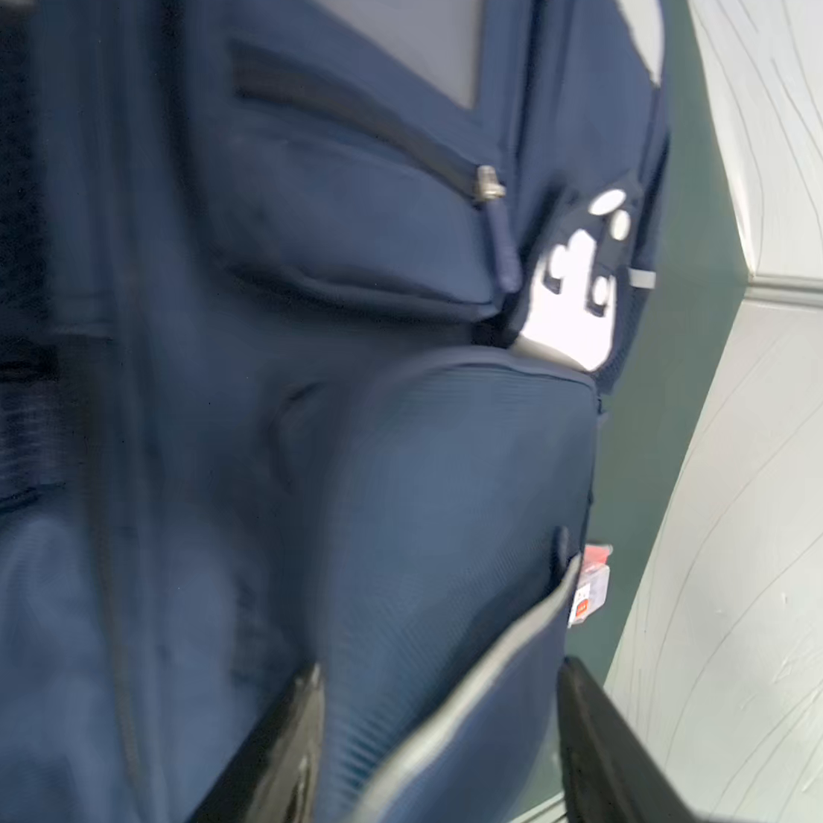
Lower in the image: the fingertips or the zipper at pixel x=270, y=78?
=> In the image, the fingertips appear lower than the zipper at pixel x=270, y=78.
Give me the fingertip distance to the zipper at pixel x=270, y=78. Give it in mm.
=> Estimated at 124 millimetres.
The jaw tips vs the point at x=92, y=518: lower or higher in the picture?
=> In the picture, the jaw tips appear lower than the point at x=92, y=518.
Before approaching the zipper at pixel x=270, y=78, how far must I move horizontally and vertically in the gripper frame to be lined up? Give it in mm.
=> Move the gripper 34 millimetres to the left and 100 millimetres up.
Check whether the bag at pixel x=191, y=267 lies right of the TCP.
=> No.
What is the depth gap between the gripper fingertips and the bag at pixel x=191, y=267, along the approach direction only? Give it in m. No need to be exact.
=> Approximately 0.05 metres.
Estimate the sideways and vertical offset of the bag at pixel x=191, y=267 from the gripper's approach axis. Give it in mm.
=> The in-plane displacement from the gripper axis to the bag at pixel x=191, y=267 amounts to 52 millimetres to the left and 66 millimetres up.
